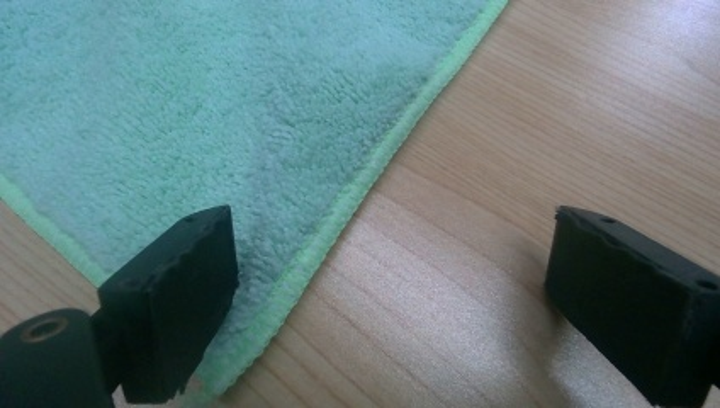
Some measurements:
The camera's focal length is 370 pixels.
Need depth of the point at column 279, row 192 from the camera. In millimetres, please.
~99 mm
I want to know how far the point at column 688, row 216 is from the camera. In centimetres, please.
~11 cm
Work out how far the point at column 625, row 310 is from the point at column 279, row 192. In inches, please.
~3 in
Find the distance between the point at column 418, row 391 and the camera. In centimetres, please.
~9 cm
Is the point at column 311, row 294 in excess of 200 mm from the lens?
No
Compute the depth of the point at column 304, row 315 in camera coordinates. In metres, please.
~0.10 m
